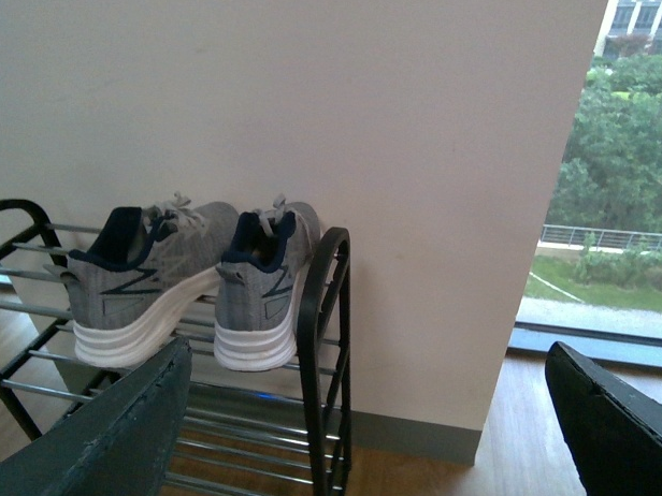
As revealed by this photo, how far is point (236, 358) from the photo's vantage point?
1.212 feet

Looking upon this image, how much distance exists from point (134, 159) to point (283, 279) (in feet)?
1.107

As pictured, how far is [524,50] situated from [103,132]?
520mm

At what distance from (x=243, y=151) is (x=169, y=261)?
0.196m

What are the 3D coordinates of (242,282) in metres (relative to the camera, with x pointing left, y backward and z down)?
(0.071, -0.344, 0.028)

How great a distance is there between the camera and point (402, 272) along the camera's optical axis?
0.596m

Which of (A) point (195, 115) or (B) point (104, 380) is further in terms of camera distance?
(B) point (104, 380)

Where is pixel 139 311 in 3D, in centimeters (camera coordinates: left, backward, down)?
(17.8, -39.6, 5.9)

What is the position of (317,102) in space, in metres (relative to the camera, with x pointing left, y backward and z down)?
(0.015, -0.495, -0.167)

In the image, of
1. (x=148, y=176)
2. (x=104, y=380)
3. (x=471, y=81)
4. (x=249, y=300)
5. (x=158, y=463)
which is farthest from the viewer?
(x=104, y=380)

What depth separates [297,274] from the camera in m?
0.420

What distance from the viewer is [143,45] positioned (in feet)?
1.649

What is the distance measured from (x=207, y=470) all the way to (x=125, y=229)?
64.8 cm

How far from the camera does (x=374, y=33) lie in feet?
1.465

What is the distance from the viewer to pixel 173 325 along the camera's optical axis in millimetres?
432

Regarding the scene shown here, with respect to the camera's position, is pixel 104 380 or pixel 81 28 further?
pixel 104 380

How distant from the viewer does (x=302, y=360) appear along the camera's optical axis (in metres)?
0.409

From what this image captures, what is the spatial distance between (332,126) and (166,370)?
1.495 feet

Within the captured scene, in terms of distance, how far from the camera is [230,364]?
1.224 ft

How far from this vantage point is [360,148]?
1.688 ft

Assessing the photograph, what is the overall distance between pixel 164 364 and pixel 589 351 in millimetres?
1222

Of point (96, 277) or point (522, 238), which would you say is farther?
point (522, 238)

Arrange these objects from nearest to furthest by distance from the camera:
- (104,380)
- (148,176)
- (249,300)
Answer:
1. (249,300)
2. (148,176)
3. (104,380)
